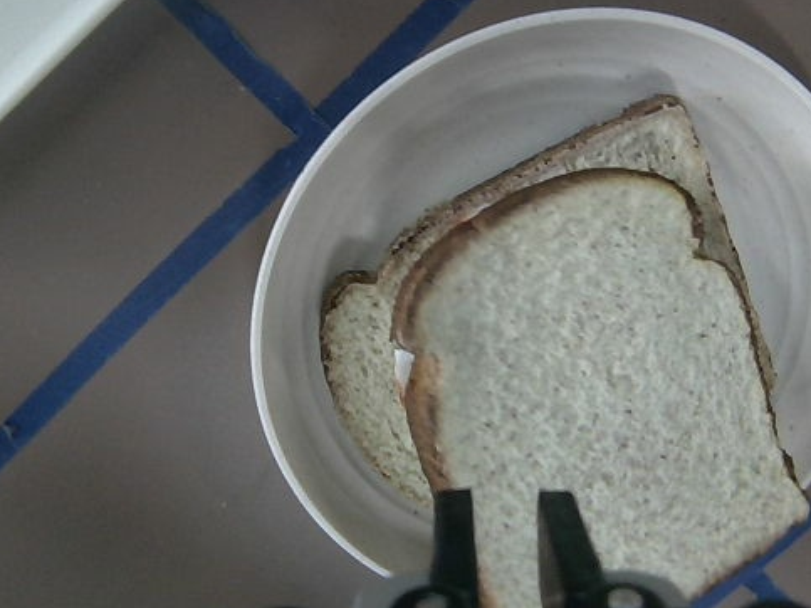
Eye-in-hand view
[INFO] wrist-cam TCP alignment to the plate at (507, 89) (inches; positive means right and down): (+0, -4)
